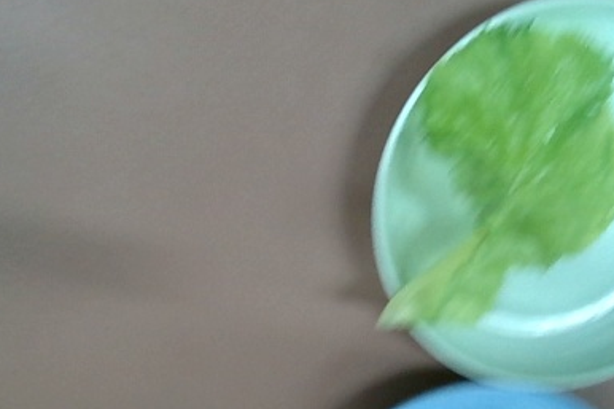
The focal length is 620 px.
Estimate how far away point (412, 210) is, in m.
0.314
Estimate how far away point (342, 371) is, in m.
0.350
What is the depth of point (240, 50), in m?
0.302
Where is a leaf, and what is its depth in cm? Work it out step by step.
Location: (514, 109)
Edge pixels: (497, 297), (543, 31)
Apparent size = √((543 − 497)² + (297 − 31)²) = 270 px
Physical size ≈ 13.4 cm
Depth = focal length × physical size ÷ apparent size = 620 × 13.4 ÷ 270 = 30.8 cm
